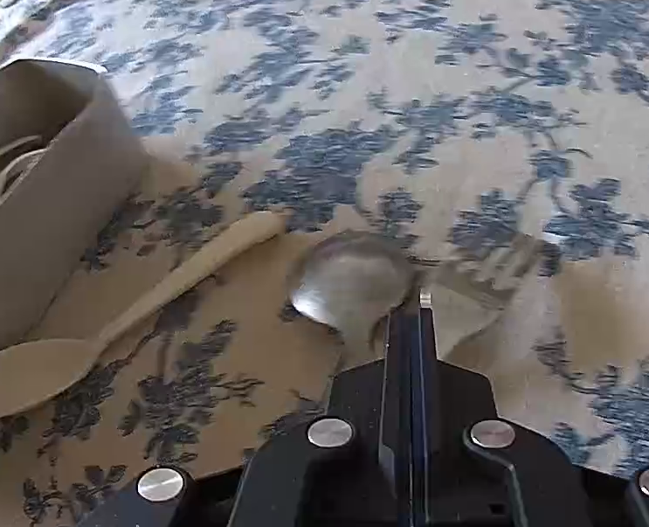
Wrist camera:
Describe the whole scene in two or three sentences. A wooden spoon, a rounded metal spoon and a fork lie on a pale cloth printed with blue flowers. A light-coloured container stands at the left edge with something inside it. Black gripper jaws with silver-coloured round fasteners reach in from the bottom.
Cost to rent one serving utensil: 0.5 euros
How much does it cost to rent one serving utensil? Renting one serving utensil costs 0.5 euros.
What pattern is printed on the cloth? Blue flowers and leaves
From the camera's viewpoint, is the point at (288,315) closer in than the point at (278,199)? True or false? true
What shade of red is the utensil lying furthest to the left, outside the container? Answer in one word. Beige
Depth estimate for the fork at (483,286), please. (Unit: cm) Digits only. 18.5
